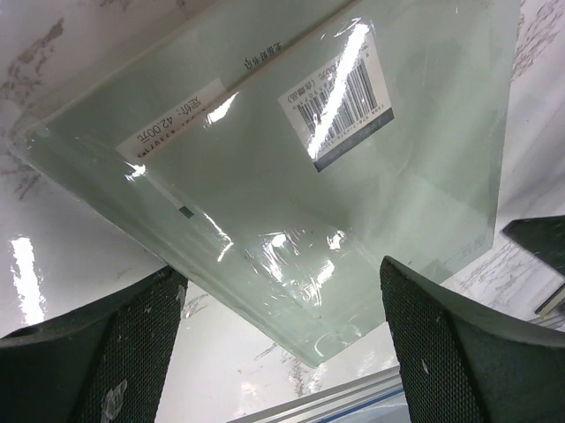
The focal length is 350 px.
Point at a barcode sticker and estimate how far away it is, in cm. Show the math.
Location: (340, 105)
Edges: (297, 133), (382, 72)
Size in pixels = √((382 - 297)² + (133 - 72)²) = 105 px
Actual size ≈ 3.4 cm
Depth = focal length × actual size / size in pixels = 350 × 3.4 / 105 = 11.3 cm
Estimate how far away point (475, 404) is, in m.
0.068
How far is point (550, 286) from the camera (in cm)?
46.6
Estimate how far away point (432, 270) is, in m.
0.227
